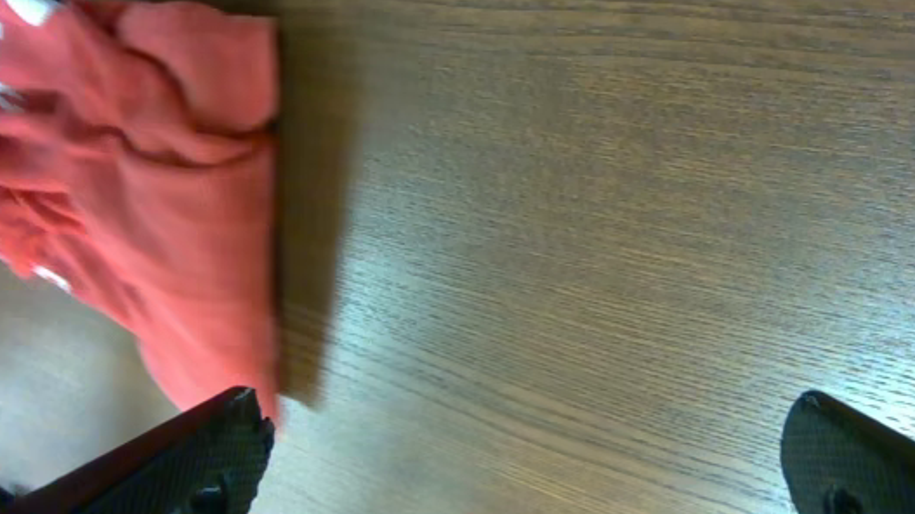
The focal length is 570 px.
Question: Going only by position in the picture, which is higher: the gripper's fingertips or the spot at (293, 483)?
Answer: the gripper's fingertips

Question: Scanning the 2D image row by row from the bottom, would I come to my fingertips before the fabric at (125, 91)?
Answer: yes

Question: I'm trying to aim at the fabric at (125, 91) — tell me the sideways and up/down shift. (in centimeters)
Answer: left by 16.9, then up by 2.0

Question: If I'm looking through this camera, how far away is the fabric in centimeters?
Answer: 23.5

